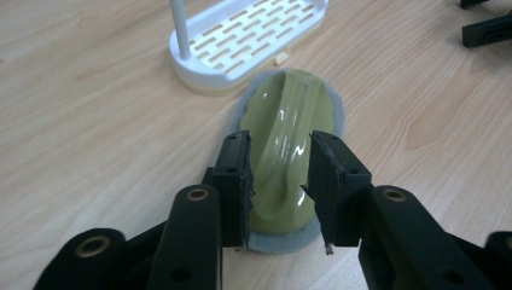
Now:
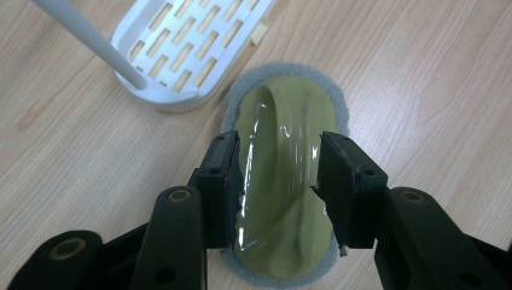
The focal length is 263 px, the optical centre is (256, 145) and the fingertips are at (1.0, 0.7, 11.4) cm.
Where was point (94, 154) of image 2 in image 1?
[127, 108]
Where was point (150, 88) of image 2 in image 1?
[191, 61]
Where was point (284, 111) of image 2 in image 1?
[288, 94]
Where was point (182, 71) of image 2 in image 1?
[217, 63]
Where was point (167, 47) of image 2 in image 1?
[211, 47]
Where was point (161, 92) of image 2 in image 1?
[198, 65]
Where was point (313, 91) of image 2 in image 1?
[318, 84]
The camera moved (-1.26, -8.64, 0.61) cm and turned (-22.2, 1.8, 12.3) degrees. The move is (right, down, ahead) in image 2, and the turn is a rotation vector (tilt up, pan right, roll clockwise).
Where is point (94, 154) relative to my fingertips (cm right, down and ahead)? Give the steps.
Same point in image 1: (127, 108)
Lens distortion: small
Without the rotation = (127, 108) rotated by (22.2, -1.8, -12.3) degrees = (83, 27)
Disparity in y = 27 - 154 = -127 px
Pixels from centre = 27 - 145 = -118 px
Depth = (focal length * move down - pixels from centre * move ahead) / disparity = (263 * (-8.64) - (-118) * 0.61) / (-127) = (-2272.32 - (-71.98)) / (-127) = -2200.34 / (-127) = 17.3 cm
Right of the camera = (x - centre x) * depth / focal length = (94 - 256) * 17.3 / 263 = -10.7 cm
Down from the camera = (y - centre y) * depth / focal length = (154 - 145) * 17.3 / 263 = 0.6 cm
From the fingertips = (right, down, depth) - fingertips = (-10.7, 0.6, 17.3) - (1.0, 0.7, 11.4) = (-11.7, -0.1, 5.9) cm
If I closed now, would that point be between the fingertips? no
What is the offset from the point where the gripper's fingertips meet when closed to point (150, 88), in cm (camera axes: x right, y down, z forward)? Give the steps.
Same point in image 1: (191, 61)
Lens distortion: small
Without the rotation = (191, 61) rotated by (22.2, -1.8, -12.3) degrees = (133, -53)
Disparity in y = -53 - 88 = -141 px
Pixels from centre = -53 - 145 = -198 px
Depth = (focal length * move down - pixels from centre * move ahead) / disparity = (263 * (-8.64) - (-198) * 0.61) / (-141) = (-2272.32 - (-120.78)) / (-141) = -2151.54 / (-141) = 15.3 cm
Right of the camera = (x - centre x) * depth / focal length = (150 - 256) * 15.3 / 263 = -6.2 cm
Down from the camera = (y - centre y) * depth / focal length = (88 - 145) * 15.3 / 263 = -3.3 cm
From the fingertips = (right, down, depth) - fingertips = (-6.2, -3.3, 15.3) - (1.0, 0.7, 11.4) = (-7.2, -4.0, 3.9) cm
If I closed now, would that point be between the fingertips? no
